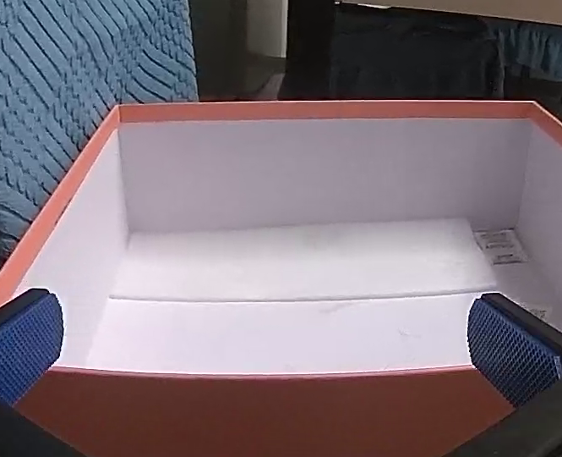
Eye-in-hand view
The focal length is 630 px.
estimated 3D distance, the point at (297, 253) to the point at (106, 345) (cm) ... 16.6
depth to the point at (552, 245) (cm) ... 44.7
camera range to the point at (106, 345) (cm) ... 40.3
